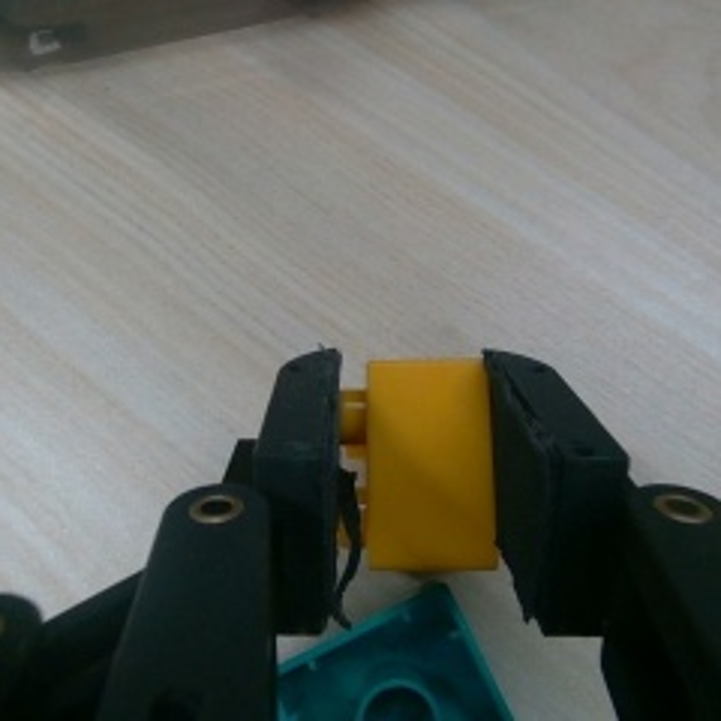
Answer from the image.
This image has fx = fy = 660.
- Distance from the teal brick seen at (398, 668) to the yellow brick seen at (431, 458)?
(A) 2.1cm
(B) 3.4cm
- (B) 3.4cm
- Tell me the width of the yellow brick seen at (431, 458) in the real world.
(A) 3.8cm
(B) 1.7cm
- (B) 1.7cm
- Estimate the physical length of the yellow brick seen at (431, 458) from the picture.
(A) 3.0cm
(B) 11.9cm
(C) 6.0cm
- (A) 3.0cm
